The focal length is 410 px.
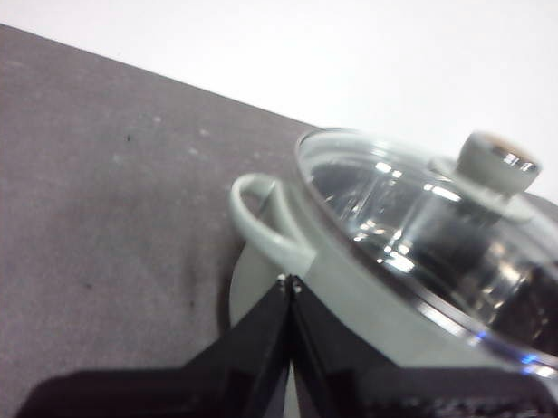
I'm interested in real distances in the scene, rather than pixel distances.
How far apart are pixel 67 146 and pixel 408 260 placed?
35.2cm

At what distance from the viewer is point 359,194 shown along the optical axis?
1.126 ft

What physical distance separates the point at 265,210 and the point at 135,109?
1.265 ft

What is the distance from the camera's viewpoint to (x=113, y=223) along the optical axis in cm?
35.3

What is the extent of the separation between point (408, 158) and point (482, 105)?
63.2cm

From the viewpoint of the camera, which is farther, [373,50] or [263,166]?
[373,50]

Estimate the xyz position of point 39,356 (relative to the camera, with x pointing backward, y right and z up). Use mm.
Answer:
(-238, -136, -84)

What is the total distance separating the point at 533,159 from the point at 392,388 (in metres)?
0.238

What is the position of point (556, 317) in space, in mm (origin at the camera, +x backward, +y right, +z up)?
(-289, 197, -77)

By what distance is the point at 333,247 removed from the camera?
0.198 m

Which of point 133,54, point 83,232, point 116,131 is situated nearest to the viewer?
point 83,232

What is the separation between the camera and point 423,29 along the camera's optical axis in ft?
2.474

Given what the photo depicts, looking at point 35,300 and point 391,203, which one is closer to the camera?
point 35,300

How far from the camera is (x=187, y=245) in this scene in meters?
0.366

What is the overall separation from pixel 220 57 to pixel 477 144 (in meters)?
0.577

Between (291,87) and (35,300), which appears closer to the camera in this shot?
(35,300)

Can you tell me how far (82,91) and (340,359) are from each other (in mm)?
572

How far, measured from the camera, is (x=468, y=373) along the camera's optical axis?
5.6 cm

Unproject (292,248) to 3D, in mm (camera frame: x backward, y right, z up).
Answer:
(-204, 7, -20)

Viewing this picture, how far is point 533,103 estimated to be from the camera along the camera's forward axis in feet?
2.939

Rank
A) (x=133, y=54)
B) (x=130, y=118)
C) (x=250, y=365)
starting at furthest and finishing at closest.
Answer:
(x=133, y=54), (x=130, y=118), (x=250, y=365)

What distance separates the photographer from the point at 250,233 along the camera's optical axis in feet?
0.684

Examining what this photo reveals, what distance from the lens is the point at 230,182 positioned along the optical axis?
49.5 centimetres
